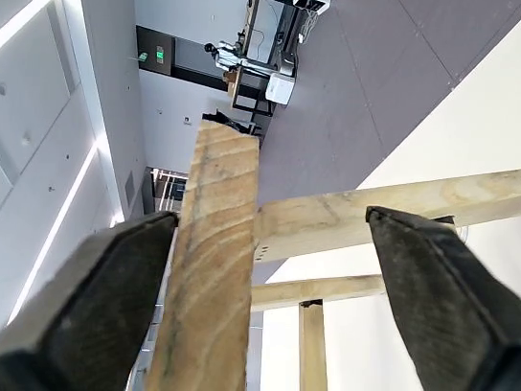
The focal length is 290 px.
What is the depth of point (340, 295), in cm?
24.3
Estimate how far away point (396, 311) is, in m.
0.081
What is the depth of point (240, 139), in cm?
11.6
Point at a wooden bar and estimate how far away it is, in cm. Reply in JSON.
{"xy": [201, 345], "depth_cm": 7.1}
